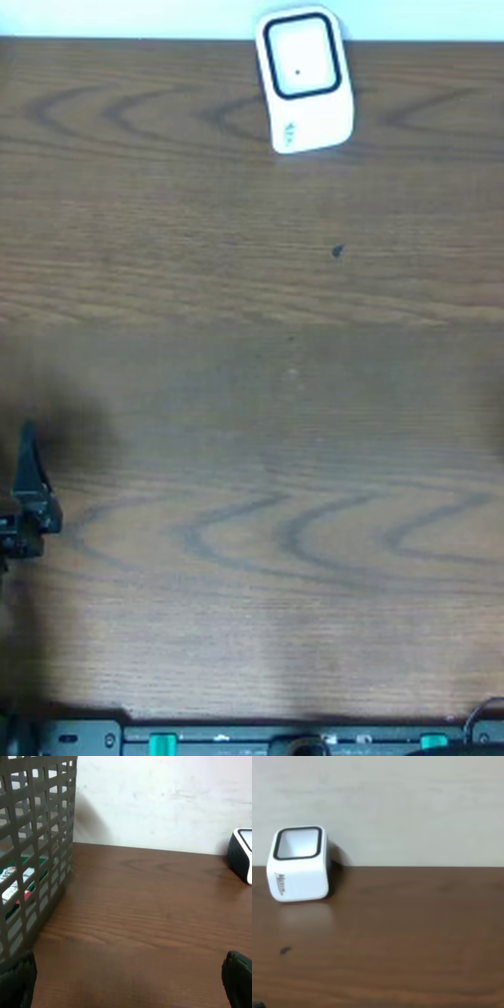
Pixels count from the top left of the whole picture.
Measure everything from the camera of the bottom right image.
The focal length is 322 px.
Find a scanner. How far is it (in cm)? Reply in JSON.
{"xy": [298, 862], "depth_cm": 48.1}
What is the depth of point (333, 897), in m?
0.517
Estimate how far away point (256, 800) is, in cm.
57.2
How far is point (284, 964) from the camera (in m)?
0.375
